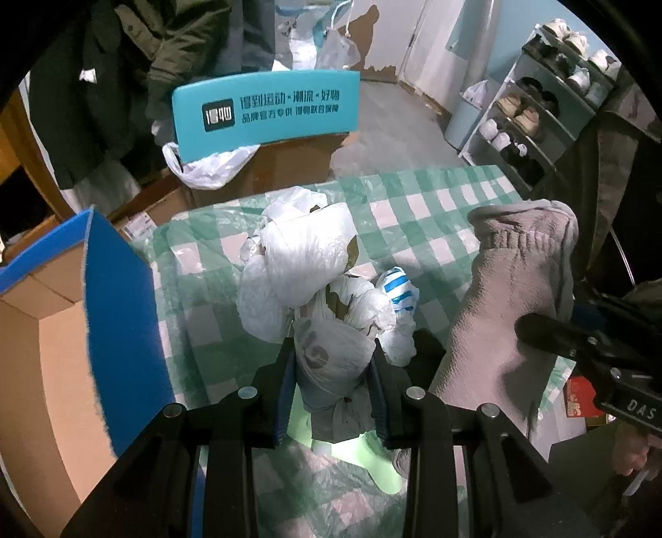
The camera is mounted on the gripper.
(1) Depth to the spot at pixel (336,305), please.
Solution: roughly 4.2 inches
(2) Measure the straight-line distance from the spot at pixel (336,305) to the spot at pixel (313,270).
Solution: roughly 0.7 inches
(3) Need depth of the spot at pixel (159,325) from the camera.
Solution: roughly 7.8 inches
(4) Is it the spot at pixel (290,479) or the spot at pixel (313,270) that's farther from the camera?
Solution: the spot at pixel (290,479)
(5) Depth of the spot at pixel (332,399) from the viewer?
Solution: roughly 4.1 inches
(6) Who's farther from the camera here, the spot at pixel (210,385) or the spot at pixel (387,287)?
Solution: the spot at pixel (387,287)
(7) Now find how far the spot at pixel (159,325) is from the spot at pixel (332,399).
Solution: roughly 7.3 inches
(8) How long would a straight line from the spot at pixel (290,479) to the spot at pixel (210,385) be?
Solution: roughly 4.2 inches
